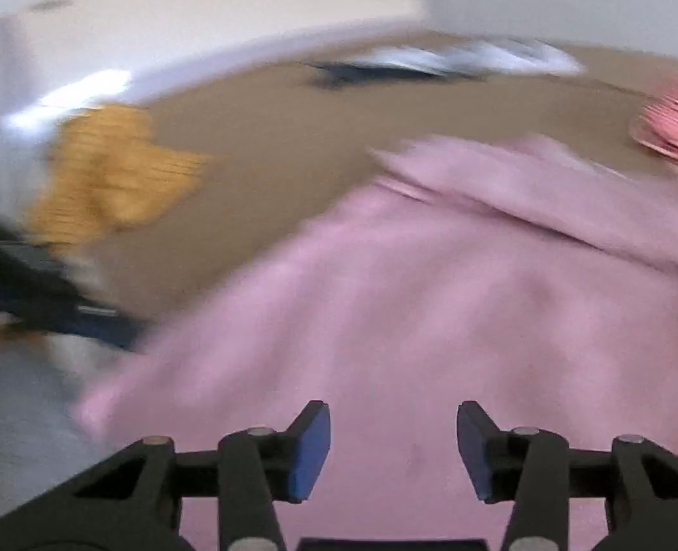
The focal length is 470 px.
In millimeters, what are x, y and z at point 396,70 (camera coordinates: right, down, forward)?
(122, -473, 1025)

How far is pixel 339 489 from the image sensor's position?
7.95 inches

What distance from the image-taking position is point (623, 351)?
0.225m

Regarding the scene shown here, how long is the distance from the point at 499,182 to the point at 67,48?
5.129 feet

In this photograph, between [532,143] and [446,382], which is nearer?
[446,382]

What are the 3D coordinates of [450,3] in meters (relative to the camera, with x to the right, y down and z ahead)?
(0.505, -1.342, 2.033)

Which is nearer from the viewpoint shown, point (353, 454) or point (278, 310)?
point (353, 454)

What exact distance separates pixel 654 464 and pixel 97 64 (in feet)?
5.783

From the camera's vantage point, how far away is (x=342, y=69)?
106.4 cm

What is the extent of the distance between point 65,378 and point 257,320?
0.160m

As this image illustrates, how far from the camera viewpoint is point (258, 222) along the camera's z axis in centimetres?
46.1

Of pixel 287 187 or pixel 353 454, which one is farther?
pixel 287 187

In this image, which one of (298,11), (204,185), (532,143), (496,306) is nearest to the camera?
(496,306)

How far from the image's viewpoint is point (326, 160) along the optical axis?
575 mm

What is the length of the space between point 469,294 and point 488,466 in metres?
0.215

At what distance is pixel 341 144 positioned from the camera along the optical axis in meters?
0.626

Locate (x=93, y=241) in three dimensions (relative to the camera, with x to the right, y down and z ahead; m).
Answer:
(-0.294, -0.043, 0.520)

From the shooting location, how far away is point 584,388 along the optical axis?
0.695 feet

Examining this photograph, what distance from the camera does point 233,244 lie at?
0.433 meters

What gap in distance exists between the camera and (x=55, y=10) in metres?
1.232

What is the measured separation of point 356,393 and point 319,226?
183mm

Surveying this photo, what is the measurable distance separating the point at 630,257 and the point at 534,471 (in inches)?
10.80

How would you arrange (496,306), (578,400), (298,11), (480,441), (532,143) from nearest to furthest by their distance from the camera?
(480,441) → (578,400) → (496,306) → (532,143) → (298,11)
